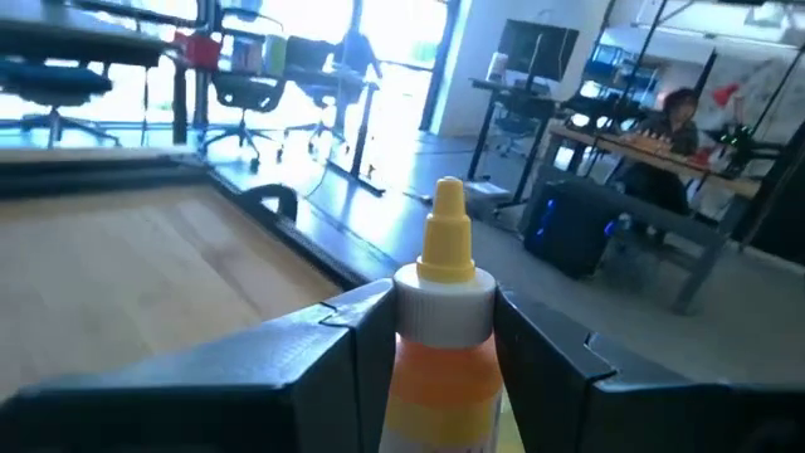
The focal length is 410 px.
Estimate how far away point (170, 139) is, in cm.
292.7
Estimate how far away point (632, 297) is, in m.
2.557
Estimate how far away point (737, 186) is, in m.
2.199
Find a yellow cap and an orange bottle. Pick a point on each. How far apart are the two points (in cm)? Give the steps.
Yellow cap: at (445, 266), depth ≈ 9.8 cm
Orange bottle: at (443, 408), depth ≈ 9.5 cm
Offset in the image plane ≈ 3.3 cm
Depth offset = 9.8 − 9.5 = 0.3 cm
Distance = √(offset in the image plane² + depth offset²) = √(3.3² + 0.3²) = 3.3 cm
